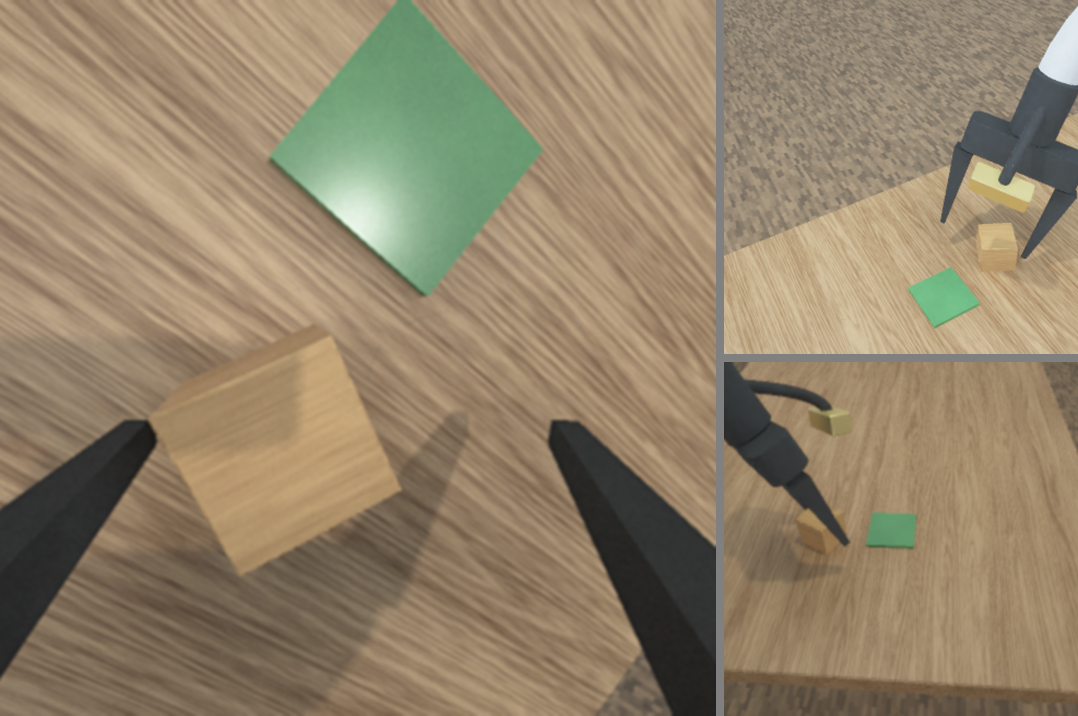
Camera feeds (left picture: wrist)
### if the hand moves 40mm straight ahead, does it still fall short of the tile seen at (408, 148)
Yep.

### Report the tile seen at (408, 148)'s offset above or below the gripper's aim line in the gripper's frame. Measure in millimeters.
Up by 70mm.

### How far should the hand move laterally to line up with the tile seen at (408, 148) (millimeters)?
Right by 17mm.

